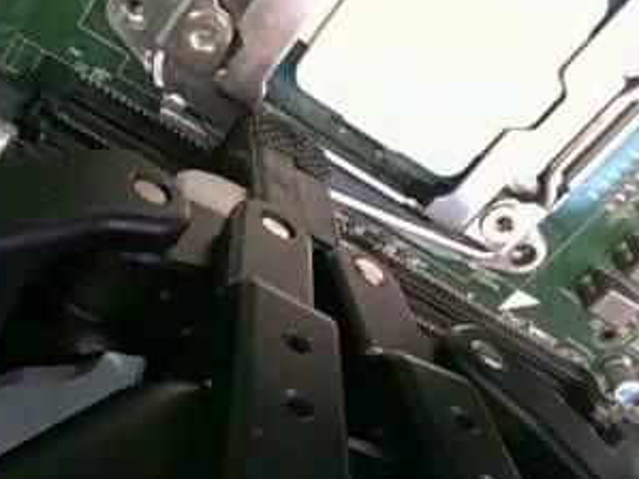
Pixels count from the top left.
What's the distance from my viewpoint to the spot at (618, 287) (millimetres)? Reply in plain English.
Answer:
The spot at (618, 287) sits 188 mm from the camera.
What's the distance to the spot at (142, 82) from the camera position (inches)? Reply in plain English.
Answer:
Relative to the camera, the spot at (142, 82) sits at a depth of 6.2 in.
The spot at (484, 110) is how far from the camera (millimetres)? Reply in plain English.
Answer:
The camera sees the spot at (484, 110) at a depth of 159 mm.
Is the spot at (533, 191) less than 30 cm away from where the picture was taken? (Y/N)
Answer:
Y
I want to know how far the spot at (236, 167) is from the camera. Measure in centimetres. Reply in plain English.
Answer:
The range from the camera to the spot at (236, 167) is 14.8 cm.
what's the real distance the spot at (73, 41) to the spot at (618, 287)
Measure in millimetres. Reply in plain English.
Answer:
Between the spot at (73, 41) and the spot at (618, 287), the distance is 123 mm.
